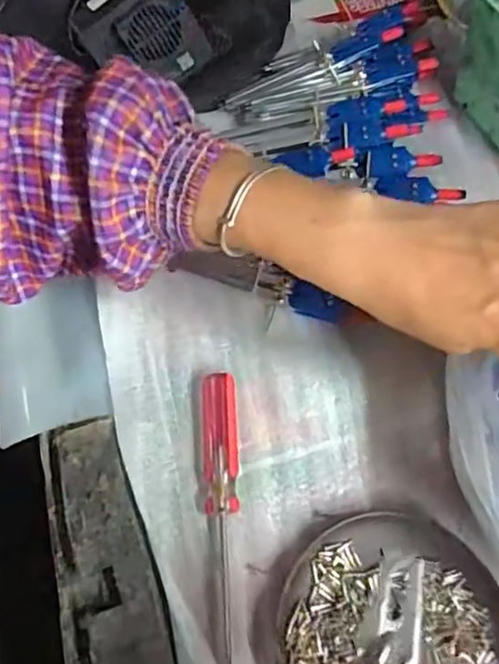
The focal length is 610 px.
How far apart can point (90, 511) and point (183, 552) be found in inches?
2.22

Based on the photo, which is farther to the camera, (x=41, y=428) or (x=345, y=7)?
(x=345, y=7)

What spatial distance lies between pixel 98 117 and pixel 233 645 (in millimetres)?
275

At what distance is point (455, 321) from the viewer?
10.31 inches

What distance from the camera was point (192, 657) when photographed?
0.331m

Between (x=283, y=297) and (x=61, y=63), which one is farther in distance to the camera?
(x=283, y=297)

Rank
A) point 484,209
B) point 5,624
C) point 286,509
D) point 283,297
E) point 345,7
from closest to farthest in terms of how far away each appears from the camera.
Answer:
point 484,209, point 286,509, point 283,297, point 5,624, point 345,7

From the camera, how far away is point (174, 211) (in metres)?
0.288

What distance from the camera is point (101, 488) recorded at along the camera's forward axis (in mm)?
352

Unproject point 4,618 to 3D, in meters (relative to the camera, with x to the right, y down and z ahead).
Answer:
(-0.177, 0.203, 0.467)

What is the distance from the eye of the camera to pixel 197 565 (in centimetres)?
35.3

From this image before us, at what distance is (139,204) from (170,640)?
22.3cm

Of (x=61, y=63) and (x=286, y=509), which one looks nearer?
(x=61, y=63)

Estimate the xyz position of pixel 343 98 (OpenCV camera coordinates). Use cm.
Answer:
(7.2, -18.3, 45.0)

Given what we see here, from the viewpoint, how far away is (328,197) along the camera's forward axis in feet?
0.891

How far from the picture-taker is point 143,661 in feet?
1.056

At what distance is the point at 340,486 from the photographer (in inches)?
14.45

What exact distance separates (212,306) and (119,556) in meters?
0.159

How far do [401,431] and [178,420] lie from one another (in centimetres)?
13.6

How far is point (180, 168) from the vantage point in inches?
11.15

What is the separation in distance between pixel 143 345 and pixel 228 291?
0.067 m

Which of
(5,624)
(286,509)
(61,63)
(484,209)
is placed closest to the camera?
(484,209)

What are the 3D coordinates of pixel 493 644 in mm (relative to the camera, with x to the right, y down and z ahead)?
(123, 155, 323)
